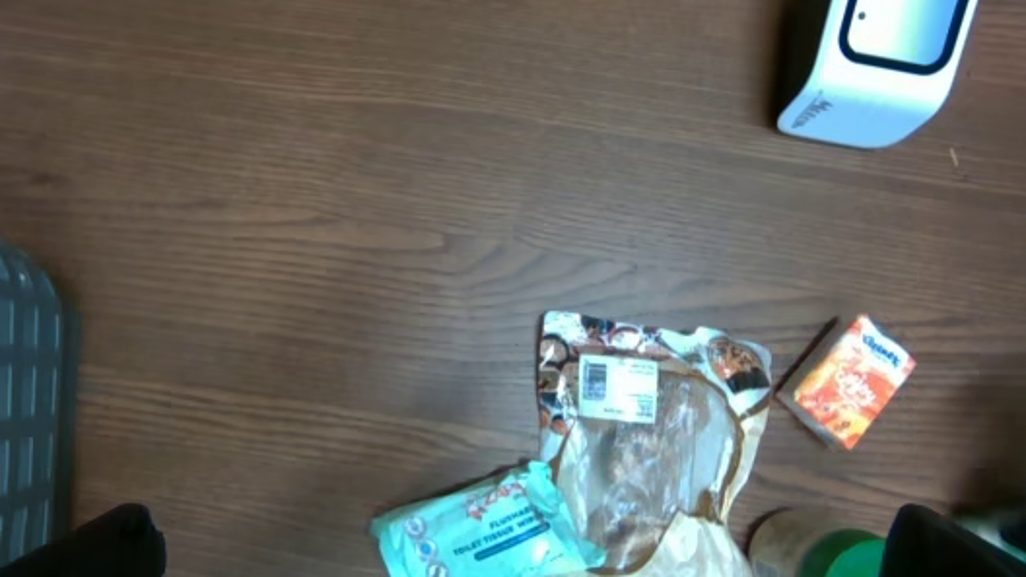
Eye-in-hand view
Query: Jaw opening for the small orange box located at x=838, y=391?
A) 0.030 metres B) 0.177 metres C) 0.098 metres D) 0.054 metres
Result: D
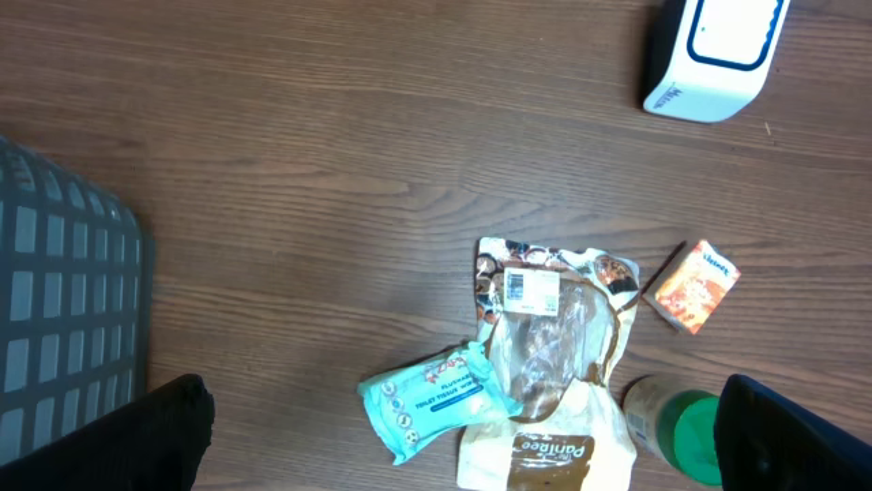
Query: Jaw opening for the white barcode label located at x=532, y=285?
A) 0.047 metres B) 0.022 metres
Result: A
